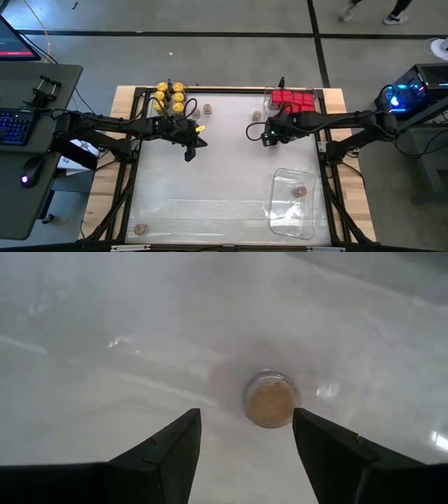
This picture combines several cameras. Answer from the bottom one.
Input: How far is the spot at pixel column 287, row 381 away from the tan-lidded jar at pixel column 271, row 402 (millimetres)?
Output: Close to 60 mm.
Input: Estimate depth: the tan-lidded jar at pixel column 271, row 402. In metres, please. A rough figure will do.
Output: 0.16 m, roughly.
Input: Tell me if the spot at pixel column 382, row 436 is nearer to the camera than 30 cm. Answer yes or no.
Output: Yes
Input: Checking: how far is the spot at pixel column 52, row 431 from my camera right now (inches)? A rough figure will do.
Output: It's 10 in away.
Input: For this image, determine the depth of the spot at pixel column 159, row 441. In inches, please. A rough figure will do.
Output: I'd estimate 3 in.
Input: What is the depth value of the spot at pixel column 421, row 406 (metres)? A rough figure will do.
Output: Its depth is about 0.20 m.
